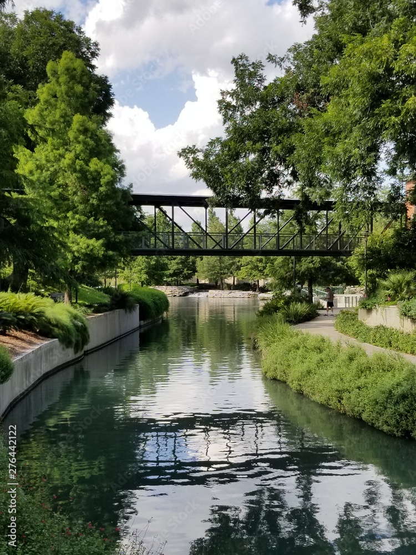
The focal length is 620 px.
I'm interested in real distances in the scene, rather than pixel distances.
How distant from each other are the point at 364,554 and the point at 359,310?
814 inches

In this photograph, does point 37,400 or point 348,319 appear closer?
point 37,400

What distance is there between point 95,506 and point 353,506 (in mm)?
3869

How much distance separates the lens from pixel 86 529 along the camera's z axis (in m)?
7.91

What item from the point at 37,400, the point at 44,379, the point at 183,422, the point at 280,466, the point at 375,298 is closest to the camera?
the point at 280,466

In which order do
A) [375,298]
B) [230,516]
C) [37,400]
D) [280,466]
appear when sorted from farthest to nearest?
1. [375,298]
2. [37,400]
3. [280,466]
4. [230,516]

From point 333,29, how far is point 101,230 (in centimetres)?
1346

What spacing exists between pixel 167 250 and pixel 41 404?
20.3 m

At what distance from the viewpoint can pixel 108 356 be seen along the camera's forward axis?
27703mm

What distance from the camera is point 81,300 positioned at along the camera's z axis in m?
32.1

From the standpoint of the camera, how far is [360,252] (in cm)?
3228

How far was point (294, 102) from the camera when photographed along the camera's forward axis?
2720 cm

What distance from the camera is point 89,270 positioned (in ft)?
95.7

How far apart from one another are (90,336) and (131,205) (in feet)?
41.9

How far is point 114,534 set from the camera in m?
8.20

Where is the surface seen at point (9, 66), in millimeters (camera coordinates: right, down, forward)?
(-12147, -12895, 37906)

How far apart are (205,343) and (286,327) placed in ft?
27.6

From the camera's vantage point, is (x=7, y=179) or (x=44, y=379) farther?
(x=44, y=379)

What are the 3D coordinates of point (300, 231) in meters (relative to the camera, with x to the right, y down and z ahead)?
(4.90, -2.46, 32.84)

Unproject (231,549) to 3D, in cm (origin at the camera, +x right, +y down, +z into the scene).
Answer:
(29, 346, 789)

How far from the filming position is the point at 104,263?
29453 mm

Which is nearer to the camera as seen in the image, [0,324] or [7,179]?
[7,179]

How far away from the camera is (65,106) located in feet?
100
